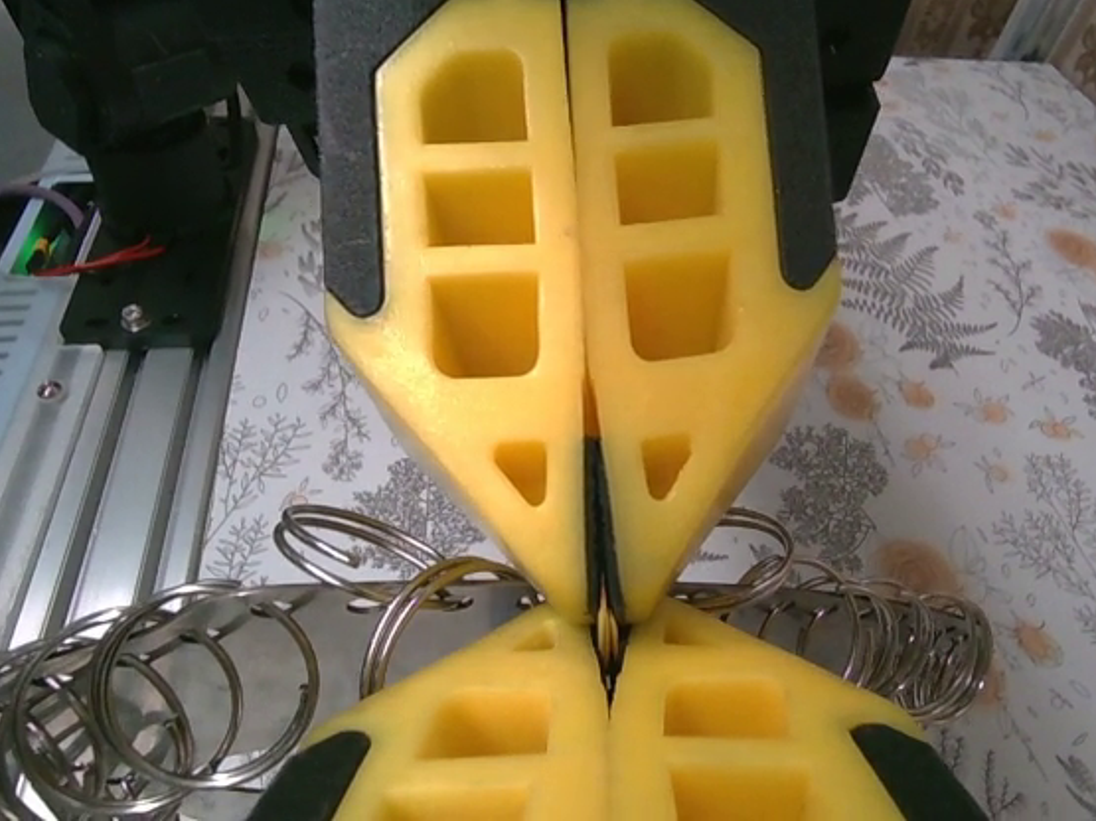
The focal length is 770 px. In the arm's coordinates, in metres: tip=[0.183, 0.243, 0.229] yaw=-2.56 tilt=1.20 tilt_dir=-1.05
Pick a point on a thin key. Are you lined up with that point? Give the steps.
Thin key: at (605, 620)
Going straight down, the gripper lands at: (608, 640)
Offset right in the image ≈ -0.002 m
Offset up in the image ≈ -0.003 m
Image right, in the arm's axes = (cos(yaw), sin(yaw)) = (cos(-2.56), sin(-2.56)) = (-0.836, -0.549)
Image up, in the arm's axes = (-sin(yaw), cos(yaw)) = (0.549, -0.836)
Move = offset right · image right + offset up · image up = -0.002 · (-0.836, -0.549) + (-0.003) · (0.549, -0.836) = (0.000, 0.004) m
New position = tip + move = (0.183, 0.243) + (0.000, 0.004) = (0.183, 0.247) m
Distance to move = √(0.000² + 0.004²) = 0.004 m
Lined up (within 0.02 m)? 0.004 < 0.02, so yes
